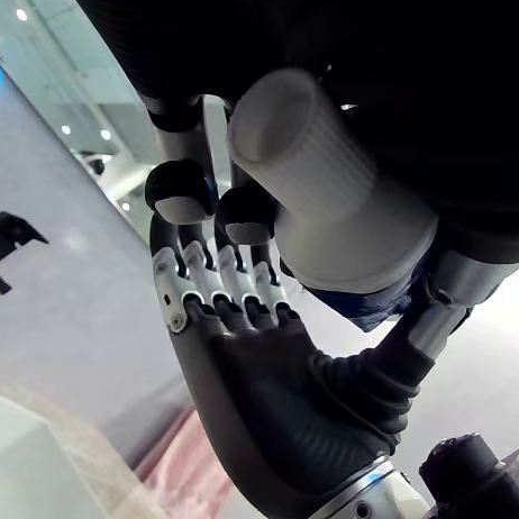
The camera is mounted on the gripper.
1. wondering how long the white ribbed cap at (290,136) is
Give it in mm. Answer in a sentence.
End to end, the white ribbed cap at (290,136) spans about 31 mm.
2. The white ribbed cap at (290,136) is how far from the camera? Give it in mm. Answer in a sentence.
From where the picture was taken, the white ribbed cap at (290,136) is about 60 mm away.
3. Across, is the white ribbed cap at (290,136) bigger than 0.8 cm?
Yep
